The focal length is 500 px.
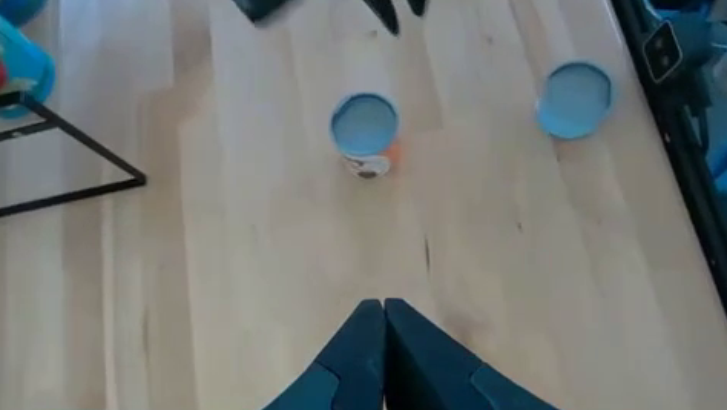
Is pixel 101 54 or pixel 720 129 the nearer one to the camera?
pixel 101 54

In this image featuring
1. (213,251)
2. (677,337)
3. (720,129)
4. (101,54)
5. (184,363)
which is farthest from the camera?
(720,129)

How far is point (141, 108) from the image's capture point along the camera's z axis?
0.557 meters

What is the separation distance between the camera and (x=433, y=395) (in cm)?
6.6

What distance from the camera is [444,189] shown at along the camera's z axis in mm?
487

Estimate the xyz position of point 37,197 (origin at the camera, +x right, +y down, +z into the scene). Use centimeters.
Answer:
(-36.9, -0.9, 53.7)

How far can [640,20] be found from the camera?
1.696 ft

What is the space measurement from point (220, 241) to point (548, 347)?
1.064ft

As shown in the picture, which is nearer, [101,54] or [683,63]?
[683,63]

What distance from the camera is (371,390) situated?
6.5 centimetres

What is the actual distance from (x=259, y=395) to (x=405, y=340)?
40.7 cm

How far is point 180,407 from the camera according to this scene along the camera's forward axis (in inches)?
17.72

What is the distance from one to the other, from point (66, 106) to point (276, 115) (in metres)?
0.261

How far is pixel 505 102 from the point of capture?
0.509 metres

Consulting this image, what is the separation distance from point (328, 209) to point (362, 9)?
0.232 metres

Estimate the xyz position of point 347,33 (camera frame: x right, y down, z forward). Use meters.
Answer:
(-0.019, -0.187, 0.555)

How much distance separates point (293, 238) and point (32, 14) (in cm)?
30.4

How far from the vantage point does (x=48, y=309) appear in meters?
0.495

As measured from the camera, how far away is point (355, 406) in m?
0.060

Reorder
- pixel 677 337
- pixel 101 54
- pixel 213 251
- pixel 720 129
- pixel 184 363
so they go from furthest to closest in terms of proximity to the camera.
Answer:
1. pixel 720 129
2. pixel 101 54
3. pixel 213 251
4. pixel 184 363
5. pixel 677 337

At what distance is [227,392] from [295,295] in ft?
0.362

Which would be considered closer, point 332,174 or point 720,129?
point 332,174

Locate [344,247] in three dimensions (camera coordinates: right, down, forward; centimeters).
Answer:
(-2.0, 4.2, 48.1)
